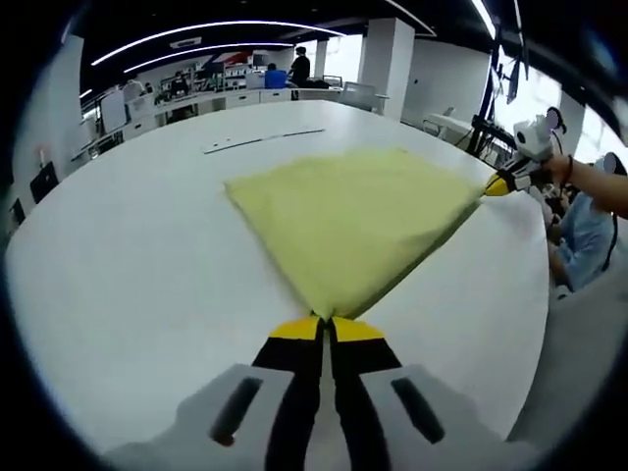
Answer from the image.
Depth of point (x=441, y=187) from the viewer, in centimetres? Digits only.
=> 29.4
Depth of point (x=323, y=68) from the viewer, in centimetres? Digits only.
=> 480.7
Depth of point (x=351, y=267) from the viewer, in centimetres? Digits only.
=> 16.0
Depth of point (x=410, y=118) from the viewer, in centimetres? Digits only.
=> 430.3
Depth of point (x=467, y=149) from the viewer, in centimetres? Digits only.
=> 75.6
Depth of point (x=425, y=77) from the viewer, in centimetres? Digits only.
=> 344.5
